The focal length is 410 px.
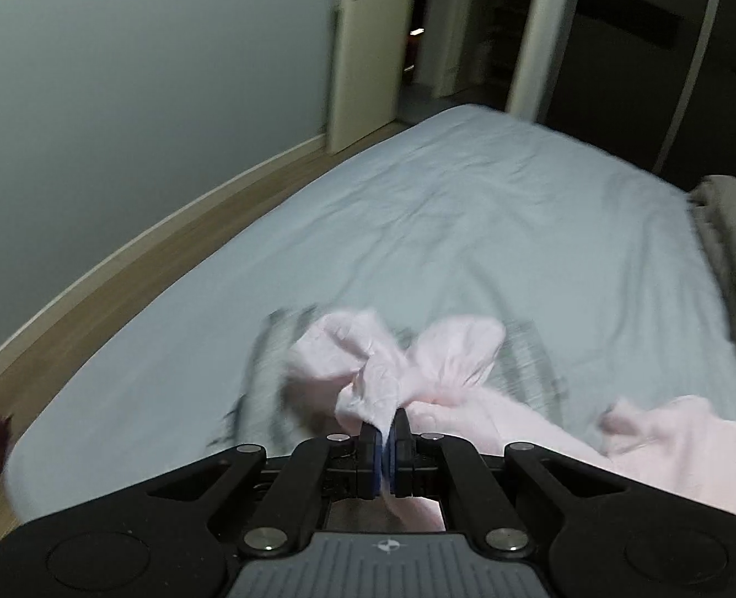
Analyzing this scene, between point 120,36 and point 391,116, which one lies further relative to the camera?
point 391,116

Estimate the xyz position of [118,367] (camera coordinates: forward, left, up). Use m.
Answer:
(0.412, 0.291, -0.076)

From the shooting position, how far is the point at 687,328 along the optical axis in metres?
0.583

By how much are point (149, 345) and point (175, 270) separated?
0.972 metres

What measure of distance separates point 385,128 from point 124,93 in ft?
5.723

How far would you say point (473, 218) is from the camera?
2.400 feet

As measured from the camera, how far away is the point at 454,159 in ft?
3.107

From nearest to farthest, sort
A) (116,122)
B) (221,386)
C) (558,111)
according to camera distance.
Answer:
(221,386)
(116,122)
(558,111)

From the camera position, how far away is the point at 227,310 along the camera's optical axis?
1.633ft

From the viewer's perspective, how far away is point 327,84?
177.4 cm

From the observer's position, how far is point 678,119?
5.457 feet

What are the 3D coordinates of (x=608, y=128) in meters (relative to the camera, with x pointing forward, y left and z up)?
(1.938, -1.372, 1.005)

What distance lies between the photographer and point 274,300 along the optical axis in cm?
52.0

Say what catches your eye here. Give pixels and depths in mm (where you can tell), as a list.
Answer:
- white door [364,46]: 1798 mm
- light blue bed sheet [468,217]: 734 mm
- pale pink garment [689,449]: 395 mm
- blurred striped cloth [275,372]

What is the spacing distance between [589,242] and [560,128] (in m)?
1.769

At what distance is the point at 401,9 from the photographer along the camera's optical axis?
1.936 meters

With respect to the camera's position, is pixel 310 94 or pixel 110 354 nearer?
pixel 110 354

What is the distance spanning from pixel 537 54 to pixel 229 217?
1826 mm
